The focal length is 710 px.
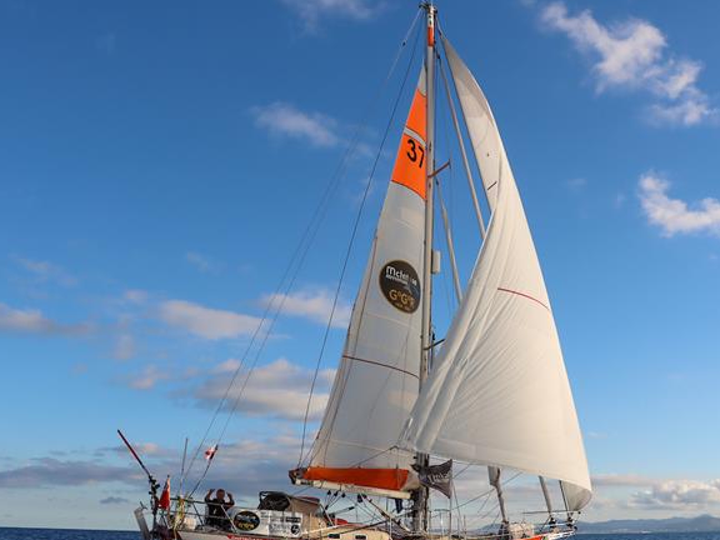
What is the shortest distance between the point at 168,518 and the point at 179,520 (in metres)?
0.38

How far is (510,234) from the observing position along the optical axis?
2220 centimetres

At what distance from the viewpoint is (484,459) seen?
1916cm

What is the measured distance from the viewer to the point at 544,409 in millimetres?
20330

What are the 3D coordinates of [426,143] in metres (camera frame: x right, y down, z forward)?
(2.39, -4.50, 25.20)

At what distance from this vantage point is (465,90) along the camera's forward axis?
25168 mm

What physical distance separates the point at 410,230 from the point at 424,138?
12.2 feet

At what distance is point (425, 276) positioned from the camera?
78.1 feet

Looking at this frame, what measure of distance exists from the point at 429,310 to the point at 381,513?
21.7 feet

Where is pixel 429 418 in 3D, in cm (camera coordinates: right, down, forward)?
(193, 410, 1944)

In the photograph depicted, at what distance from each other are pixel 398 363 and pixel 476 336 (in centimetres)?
364

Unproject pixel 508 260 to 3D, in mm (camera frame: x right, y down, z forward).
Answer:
(4601, -290, 21742)

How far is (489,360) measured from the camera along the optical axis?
65.9 ft

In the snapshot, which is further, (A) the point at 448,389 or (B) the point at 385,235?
(B) the point at 385,235

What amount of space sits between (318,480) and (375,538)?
2.86 m

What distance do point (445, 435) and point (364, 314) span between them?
18.3 feet

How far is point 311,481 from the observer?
21.8 metres

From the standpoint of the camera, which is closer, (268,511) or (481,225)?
(268,511)

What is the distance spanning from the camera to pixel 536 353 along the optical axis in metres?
21.0

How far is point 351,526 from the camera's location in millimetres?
20496
